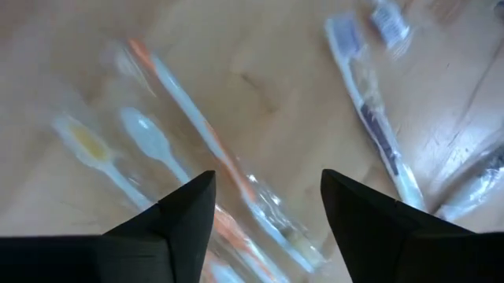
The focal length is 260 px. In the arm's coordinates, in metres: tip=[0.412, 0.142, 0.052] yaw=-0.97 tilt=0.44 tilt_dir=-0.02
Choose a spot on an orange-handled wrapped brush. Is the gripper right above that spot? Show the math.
Orange-handled wrapped brush: pixel (227, 161)
Where the gripper would land: (243, 168)
Offset right in the picture ≈ -0.010 m
Offset up in the picture ≈ 0.005 m
Picture right, in the arm's axes = (cos(yaw), sin(yaw)) = (cos(-0.97), sin(-0.97)) = (0.565, -0.825)
Picture up, in the arm's axes = (-sin(yaw), cos(yaw)) = (0.825, 0.565)
Move = offset right × picture right + offset up × picture up = -0.010 × (0.565, -0.825) + 0.005 × (0.825, 0.565) = (-0.002, 0.011) m
Goal = tip + move = (0.412, 0.142) + (-0.002, 0.011) = (0.410, 0.153) m
Length of the move = √((-0.002)² + 0.011²) = 0.011 m
Lined up (within 0.02 m)? 0.011 < 0.02, so yes
